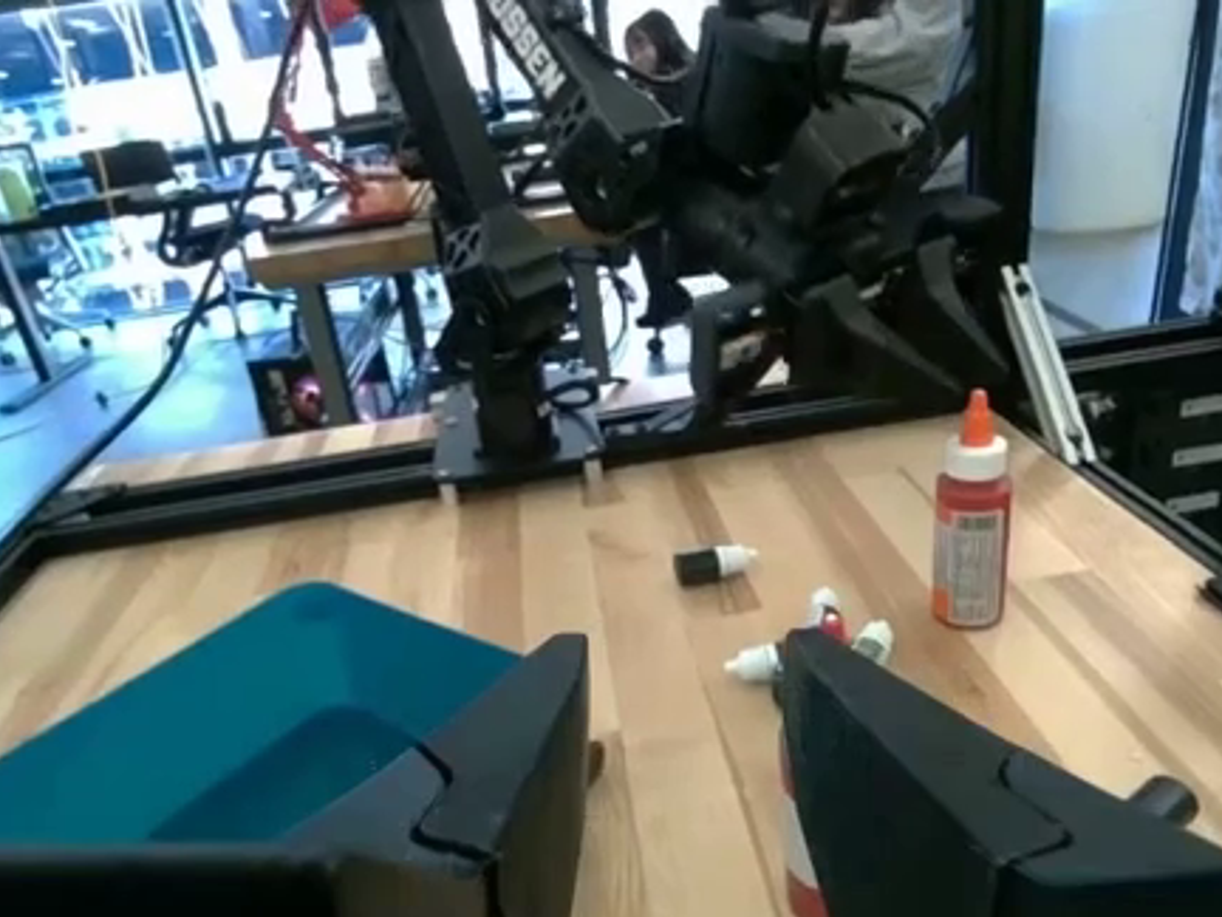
The span of the red-orange bottle at (x=977, y=468) along its longest direction is 116 mm.
The real width of the red-orange bottle at (x=977, y=468) is roughly 32 mm.
The camera sees the white cap at (x=756, y=666) at a depth of 435 mm.
The camera is separated from the red-orange bottle at (x=977, y=468) by 422 mm.
